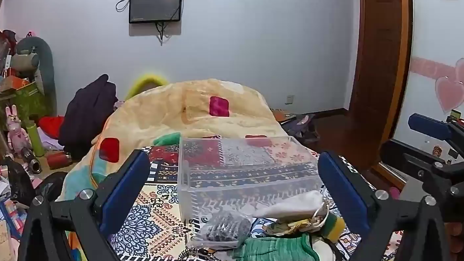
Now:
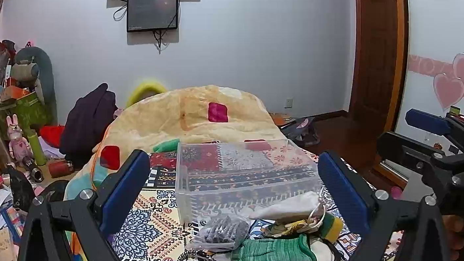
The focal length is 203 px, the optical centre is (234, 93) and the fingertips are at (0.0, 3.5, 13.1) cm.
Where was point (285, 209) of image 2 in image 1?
[288, 207]
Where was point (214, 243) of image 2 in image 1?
[216, 241]
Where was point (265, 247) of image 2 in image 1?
[268, 245]
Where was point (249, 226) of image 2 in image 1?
[251, 224]
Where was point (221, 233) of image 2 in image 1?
[223, 231]
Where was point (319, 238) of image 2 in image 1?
[321, 237]
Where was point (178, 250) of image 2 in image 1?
[179, 247]
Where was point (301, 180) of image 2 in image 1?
[303, 179]
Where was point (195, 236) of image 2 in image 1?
[196, 234]
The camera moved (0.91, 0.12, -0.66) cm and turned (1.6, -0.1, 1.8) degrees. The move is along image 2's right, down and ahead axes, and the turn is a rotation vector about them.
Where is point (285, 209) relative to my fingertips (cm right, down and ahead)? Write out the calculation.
In image 1: (288, 207)
Lens distortion: too large to triangulate
Depth by eye ~ 22.0 cm
Right of the camera ~ 6.4 cm
Down from the camera ~ 14.5 cm
Offset = (right, down, depth) - fingertips = (6.4, 14.5, 22.0) - (0.0, 3.5, 13.1) = (6.4, 11.0, 8.9) cm
Between the fingers? no
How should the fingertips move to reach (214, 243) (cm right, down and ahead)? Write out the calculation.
In image 1: (216, 241)
Lens distortion: too large to triangulate
Depth by eye ~ 21.5 cm
Right of the camera ~ -2.7 cm
Down from the camera ~ 20.0 cm
Offset = (right, down, depth) - fingertips = (-2.7, 20.0, 21.5) - (0.0, 3.5, 13.1) = (-2.7, 16.5, 8.4) cm
Between the fingers? no
